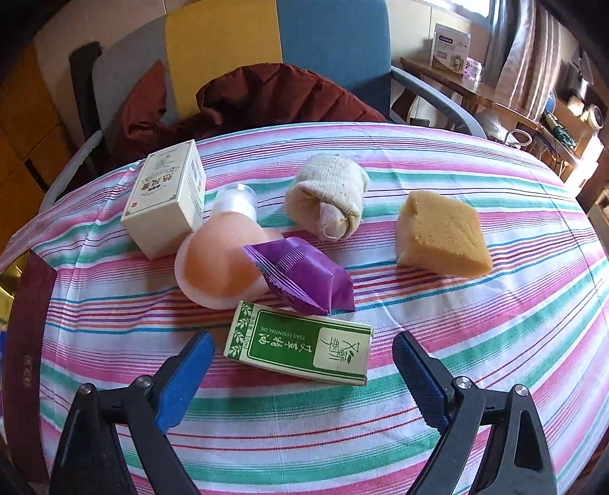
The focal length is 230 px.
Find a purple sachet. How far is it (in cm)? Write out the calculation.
Pixel: (305, 280)
Edge pixels: (282, 299), (320, 251)
Apparent span = sqrt((320 - 282)**2 + (299 - 251)**2) = 61 px
Actual span ~ 3.2 cm
Distance from the camera = focal length * actual span / apparent span = 230 * 3.2 / 61 = 12.1 cm
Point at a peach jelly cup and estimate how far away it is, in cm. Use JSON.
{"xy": [217, 267], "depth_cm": 12.7}
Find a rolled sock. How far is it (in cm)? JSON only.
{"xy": [331, 194], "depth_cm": 14.4}
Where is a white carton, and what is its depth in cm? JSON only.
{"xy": [168, 202], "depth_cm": 13.3}
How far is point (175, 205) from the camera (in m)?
0.135
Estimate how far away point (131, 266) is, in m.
0.166
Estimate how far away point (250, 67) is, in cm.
31.2
